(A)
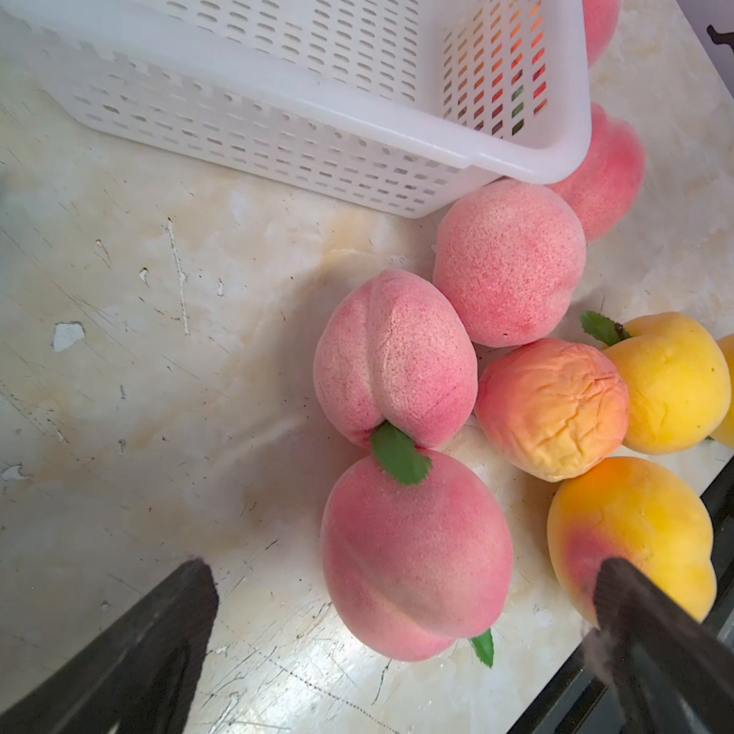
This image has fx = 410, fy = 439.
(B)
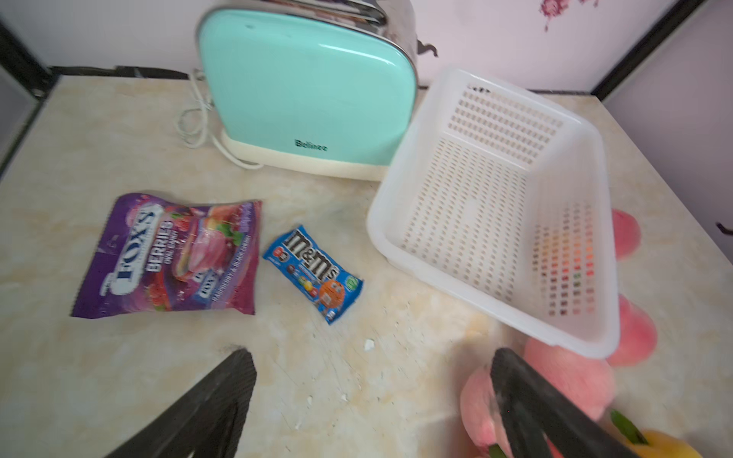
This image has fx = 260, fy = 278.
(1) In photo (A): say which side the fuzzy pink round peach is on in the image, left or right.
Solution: Right.
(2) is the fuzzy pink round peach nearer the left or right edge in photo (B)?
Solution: Right.
